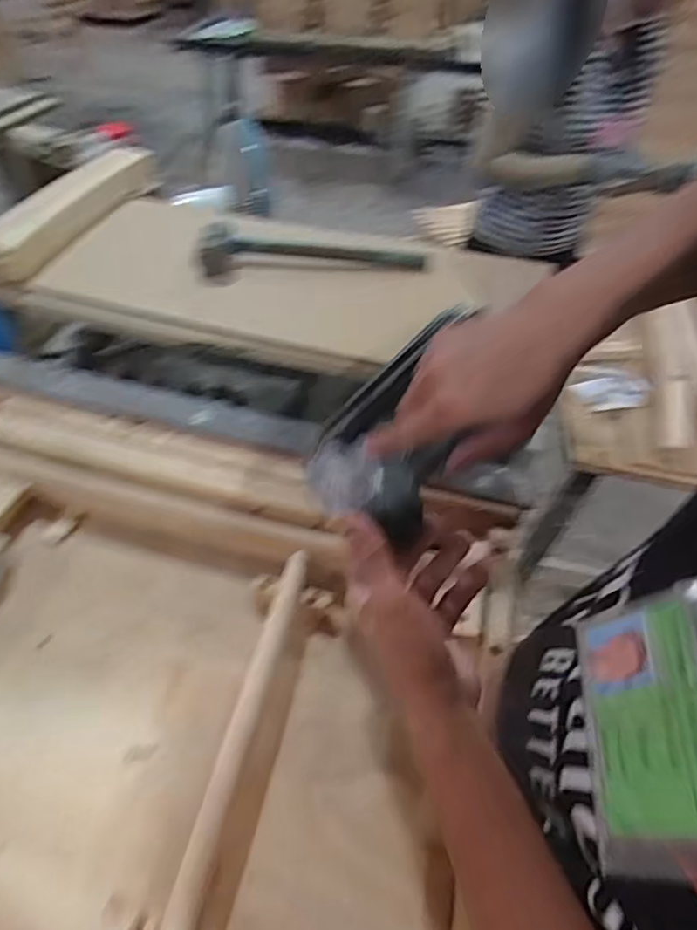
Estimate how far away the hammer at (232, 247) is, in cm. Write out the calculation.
Edges: (198, 264), (425, 254)
Actual size parallel to the image plane ≈ 32.6 cm
Size in pixels = √((425 − 198)² + (264 − 254)²) = 227 px
Focal length ≈ 550 px
Distance from the camera = focal length × actual size / size in pixels = 550 × 32.6 / 227 = 79.0 cm
